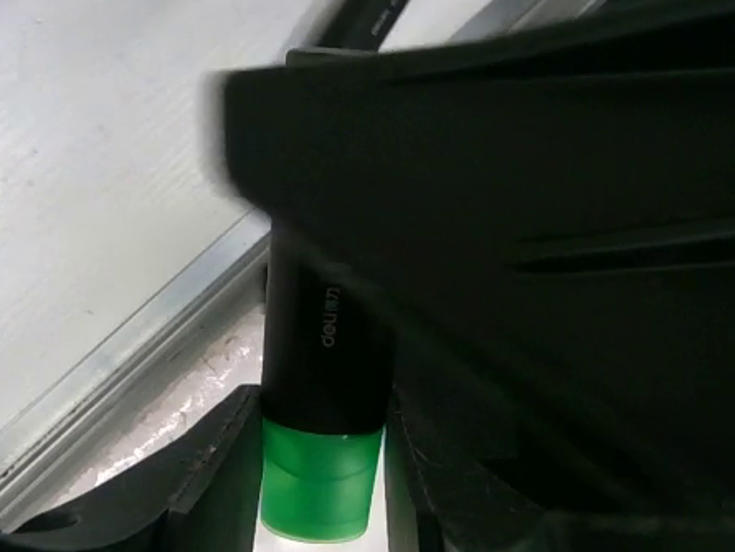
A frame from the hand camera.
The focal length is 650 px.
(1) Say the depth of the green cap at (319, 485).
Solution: Around 13.5 cm.
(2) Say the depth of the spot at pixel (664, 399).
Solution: Around 6.4 cm.
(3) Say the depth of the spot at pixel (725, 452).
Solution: Around 6.3 cm.
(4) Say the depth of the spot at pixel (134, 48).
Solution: Around 23.4 cm.
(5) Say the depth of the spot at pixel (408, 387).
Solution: Around 15.2 cm.
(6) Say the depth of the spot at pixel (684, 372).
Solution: Around 6.4 cm.
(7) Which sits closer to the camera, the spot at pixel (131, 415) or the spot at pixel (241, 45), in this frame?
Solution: The spot at pixel (241, 45).
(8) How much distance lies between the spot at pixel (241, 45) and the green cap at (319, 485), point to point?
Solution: Around 19.1 cm.
